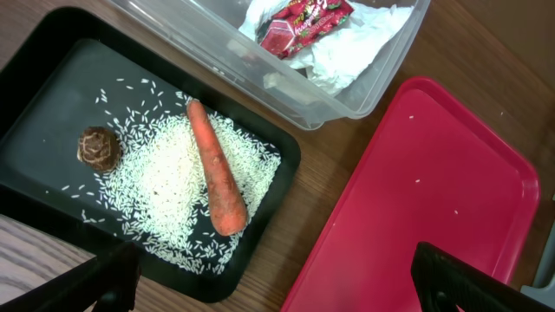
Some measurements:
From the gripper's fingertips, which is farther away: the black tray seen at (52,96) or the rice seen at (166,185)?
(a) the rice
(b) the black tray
(b) the black tray
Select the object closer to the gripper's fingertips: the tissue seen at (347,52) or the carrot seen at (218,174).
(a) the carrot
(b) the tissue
(a) the carrot
